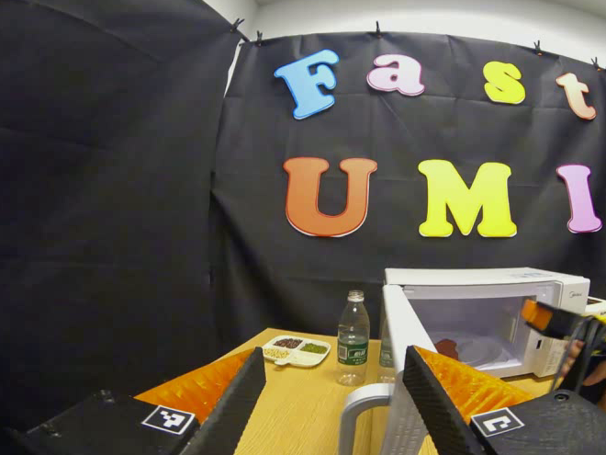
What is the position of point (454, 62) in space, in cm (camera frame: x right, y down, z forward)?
(57.8, -75.0, 87.9)

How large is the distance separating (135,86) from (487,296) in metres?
1.02

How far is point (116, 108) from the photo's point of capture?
62.2cm

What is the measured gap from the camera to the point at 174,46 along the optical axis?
2.406ft

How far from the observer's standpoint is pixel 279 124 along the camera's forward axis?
38.45 inches

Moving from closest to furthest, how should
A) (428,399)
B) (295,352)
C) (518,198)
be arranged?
(428,399)
(295,352)
(518,198)

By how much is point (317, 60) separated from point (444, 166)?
2.252ft

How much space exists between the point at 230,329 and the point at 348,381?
0.54m

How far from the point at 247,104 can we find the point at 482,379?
1.11m

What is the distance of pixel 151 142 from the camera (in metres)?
0.73

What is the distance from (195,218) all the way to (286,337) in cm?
47.6

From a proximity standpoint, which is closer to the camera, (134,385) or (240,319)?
(134,385)

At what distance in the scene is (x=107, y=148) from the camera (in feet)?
2.04

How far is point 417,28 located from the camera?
993 millimetres

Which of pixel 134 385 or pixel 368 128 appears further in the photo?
pixel 368 128

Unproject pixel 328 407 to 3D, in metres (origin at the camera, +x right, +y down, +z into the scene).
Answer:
(0.029, 0.333, 0.395)

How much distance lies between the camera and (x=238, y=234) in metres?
0.92

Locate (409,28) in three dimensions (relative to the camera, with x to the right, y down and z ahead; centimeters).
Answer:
(43.8, -102.1, 97.3)

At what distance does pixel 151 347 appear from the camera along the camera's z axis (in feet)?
2.28

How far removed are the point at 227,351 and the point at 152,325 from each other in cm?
29.7

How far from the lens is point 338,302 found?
855 mm

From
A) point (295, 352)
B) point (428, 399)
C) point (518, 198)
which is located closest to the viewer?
point (428, 399)
